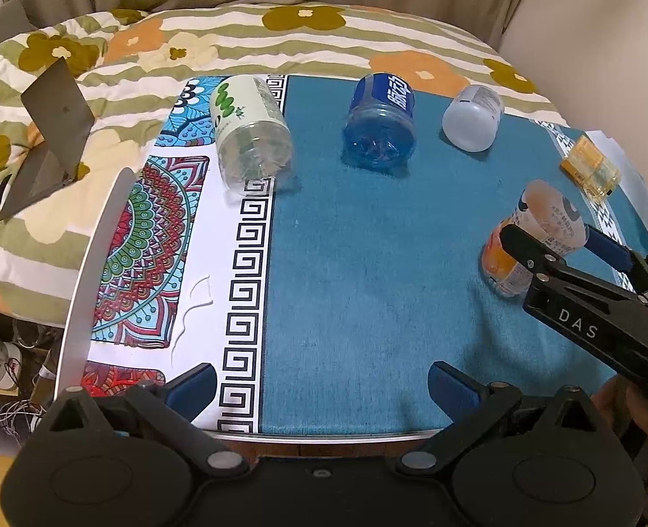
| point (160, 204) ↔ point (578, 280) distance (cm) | 30.3 |
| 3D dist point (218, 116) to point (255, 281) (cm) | 14.3 |
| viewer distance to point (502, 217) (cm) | 29.1 |
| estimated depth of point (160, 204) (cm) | 25.7 |
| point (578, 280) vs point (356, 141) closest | point (578, 280) |
